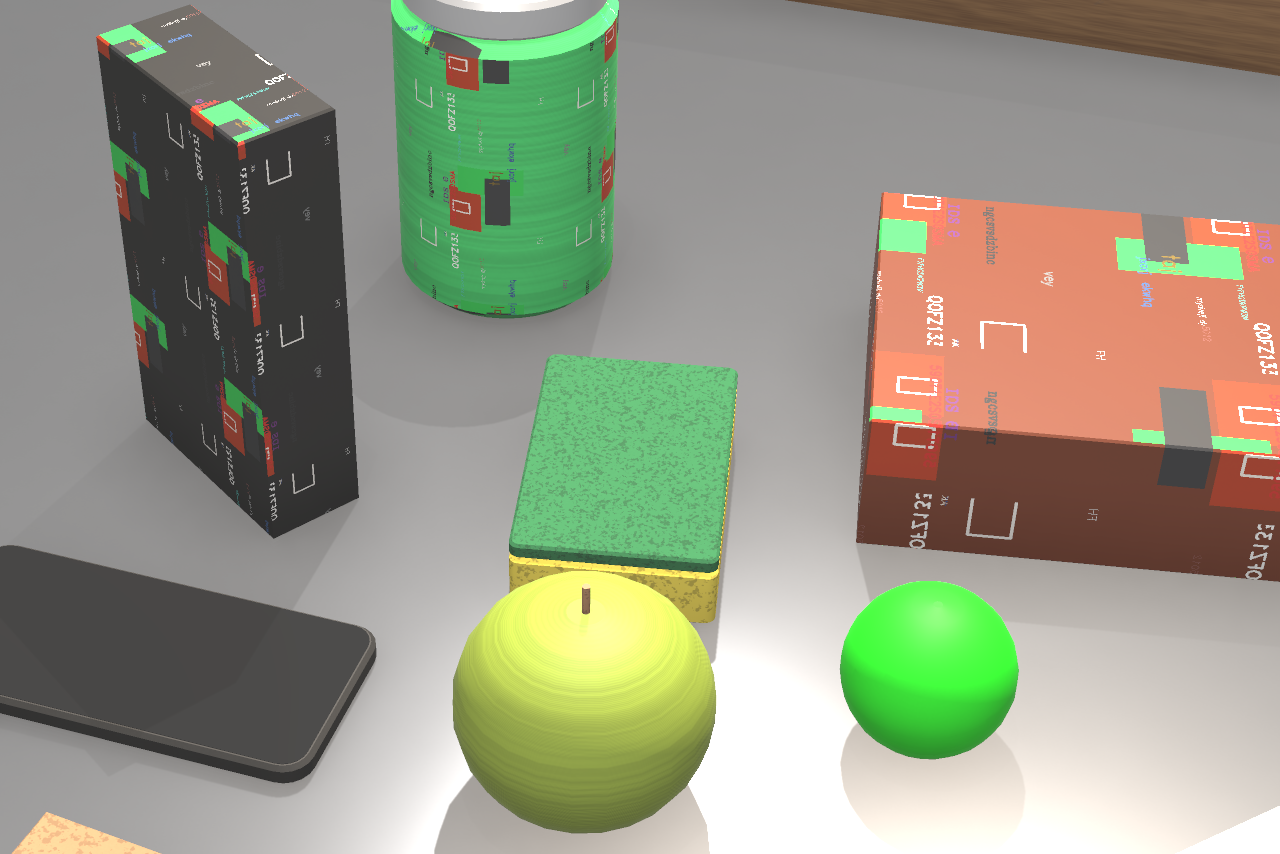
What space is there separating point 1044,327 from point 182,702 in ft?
1.09

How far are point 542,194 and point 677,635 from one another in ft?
0.83

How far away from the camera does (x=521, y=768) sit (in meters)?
0.70

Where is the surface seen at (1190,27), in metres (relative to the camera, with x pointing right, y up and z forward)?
(0.260, 0.189, 1.115)

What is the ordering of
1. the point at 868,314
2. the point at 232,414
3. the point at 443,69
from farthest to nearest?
the point at 868,314, the point at 443,69, the point at 232,414

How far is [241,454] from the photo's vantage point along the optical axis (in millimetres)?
831

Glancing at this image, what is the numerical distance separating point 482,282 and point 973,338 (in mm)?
201

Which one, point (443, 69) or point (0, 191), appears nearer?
point (443, 69)

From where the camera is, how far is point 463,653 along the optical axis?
719 millimetres

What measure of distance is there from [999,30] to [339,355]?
46.2cm

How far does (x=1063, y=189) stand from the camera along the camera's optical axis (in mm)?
1035

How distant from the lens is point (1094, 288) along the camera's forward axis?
2.874ft

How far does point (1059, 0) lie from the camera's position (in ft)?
3.69

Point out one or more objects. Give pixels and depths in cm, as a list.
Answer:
- sponge (628, 477): 82.5 cm
- box (234, 263): 77.3 cm

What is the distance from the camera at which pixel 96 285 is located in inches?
37.72

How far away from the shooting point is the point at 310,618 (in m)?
0.80

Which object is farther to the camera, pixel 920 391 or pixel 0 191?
pixel 0 191

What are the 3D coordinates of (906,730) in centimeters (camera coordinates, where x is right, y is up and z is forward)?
(8.3, -9.5, 73.5)
